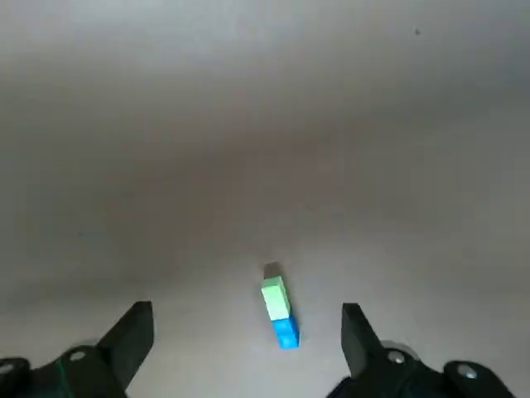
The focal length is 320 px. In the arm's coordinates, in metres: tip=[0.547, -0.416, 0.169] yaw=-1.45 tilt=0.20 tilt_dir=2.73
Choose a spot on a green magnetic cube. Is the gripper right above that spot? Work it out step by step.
Green magnetic cube: pixel (273, 288)
Where the gripper would land: (279, 202)
Gap right in the picture ≈ -0.005 m
Gap up in the picture ≈ -0.087 m
Picture right, in the arm's axes = (cos(yaw), sin(yaw)) = (cos(-1.45), sin(-1.45)) = (0.121, -0.993)
Picture up, in the arm's axes = (-sin(yaw), cos(yaw)) = (0.993, 0.121)
Move = gap right × picture right + gap up × picture up = -0.005 × (0.121, -0.993) + (-0.087) × (0.993, 0.121) = (-0.087, -0.006) m
Goal = tip + move = (0.547, -0.416) + (-0.087, -0.006) = (0.460, -0.422) m
Distance to move = √((-0.087)² + (-0.006)²) = 0.087 m
Lined up (within 0.02 m)? 0.087 ≥ 0.02, so no
